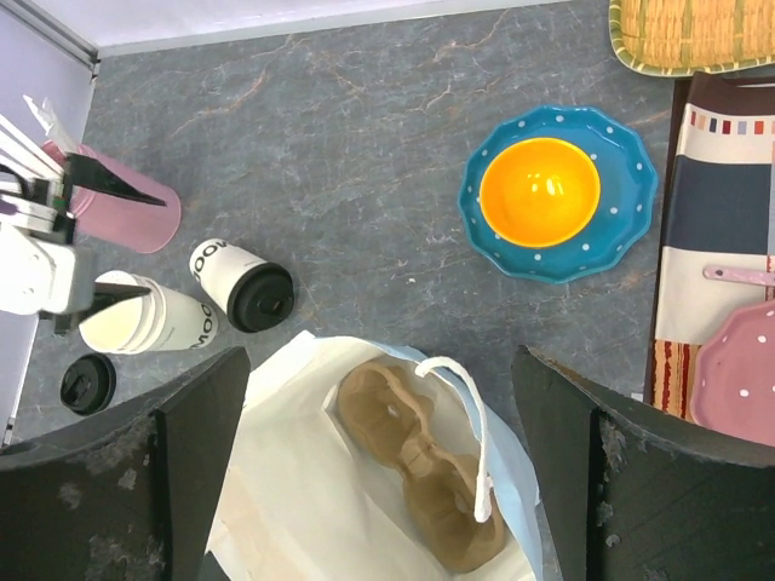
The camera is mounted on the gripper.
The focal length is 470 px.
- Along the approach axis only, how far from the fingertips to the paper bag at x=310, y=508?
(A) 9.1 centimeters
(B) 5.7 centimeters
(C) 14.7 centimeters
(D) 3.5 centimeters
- D
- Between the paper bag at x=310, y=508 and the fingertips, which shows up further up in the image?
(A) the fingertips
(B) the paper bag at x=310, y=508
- A
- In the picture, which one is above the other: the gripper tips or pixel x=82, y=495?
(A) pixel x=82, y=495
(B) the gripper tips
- B
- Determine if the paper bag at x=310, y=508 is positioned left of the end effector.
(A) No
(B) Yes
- B
